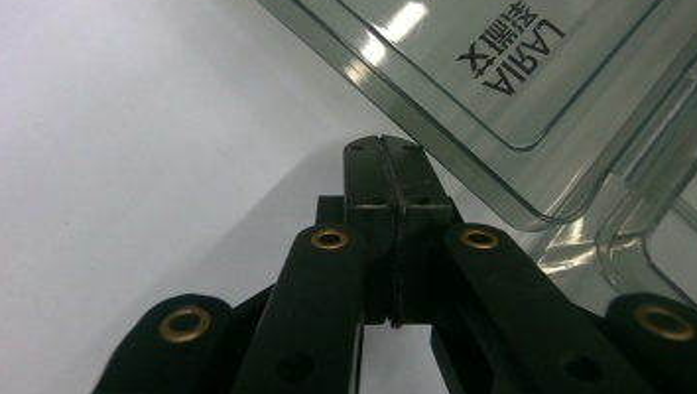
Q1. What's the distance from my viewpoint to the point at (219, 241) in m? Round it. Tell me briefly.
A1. It's 0.10 m away.

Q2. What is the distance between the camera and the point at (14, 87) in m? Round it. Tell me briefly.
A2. Around 0.10 m.

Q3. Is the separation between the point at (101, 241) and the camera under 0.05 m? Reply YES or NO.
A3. NO

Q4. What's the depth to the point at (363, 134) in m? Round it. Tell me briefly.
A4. It's 0.11 m away.

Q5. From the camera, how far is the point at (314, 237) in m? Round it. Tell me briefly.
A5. I'd say 0.08 m.

